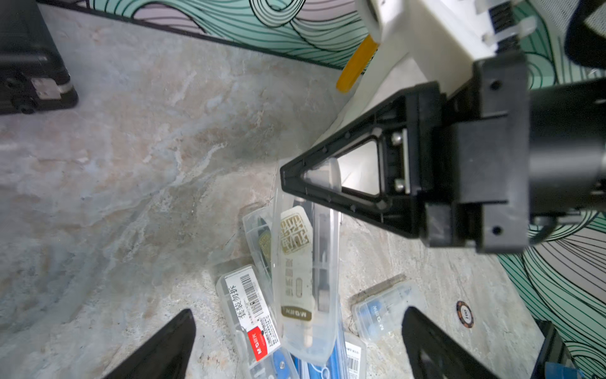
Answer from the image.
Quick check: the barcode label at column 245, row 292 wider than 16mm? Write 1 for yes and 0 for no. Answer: 1
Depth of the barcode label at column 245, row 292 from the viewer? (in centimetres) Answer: approx. 21.6cm
